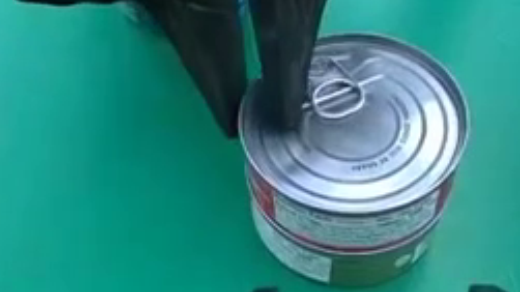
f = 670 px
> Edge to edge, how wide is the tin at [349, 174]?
3.2 inches.
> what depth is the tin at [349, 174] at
9.5 inches.
